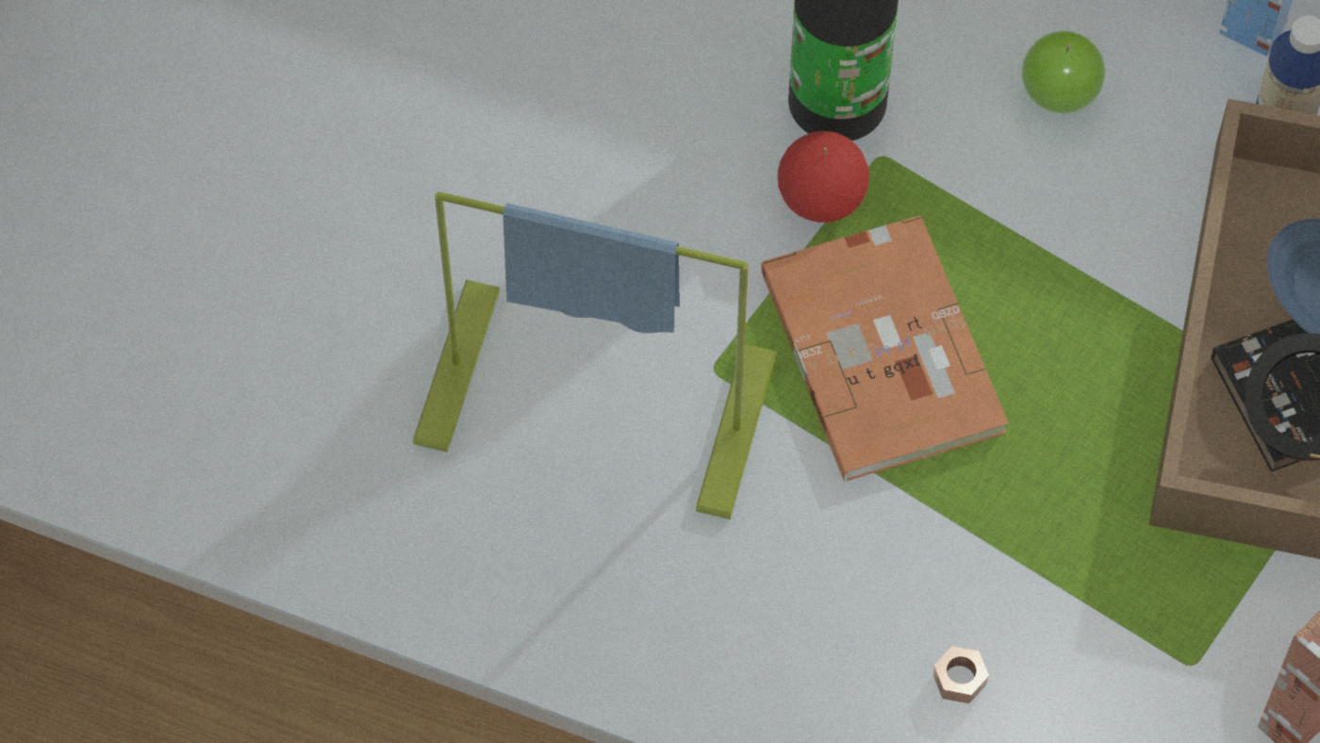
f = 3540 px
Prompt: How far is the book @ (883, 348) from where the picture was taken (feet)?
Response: The camera is 9.9 feet from the book @ (883, 348).

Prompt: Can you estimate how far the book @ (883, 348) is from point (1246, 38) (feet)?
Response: Best guess: 1.5 feet.

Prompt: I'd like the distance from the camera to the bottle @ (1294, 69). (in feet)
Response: The camera is 10.0 feet from the bottle @ (1294, 69).

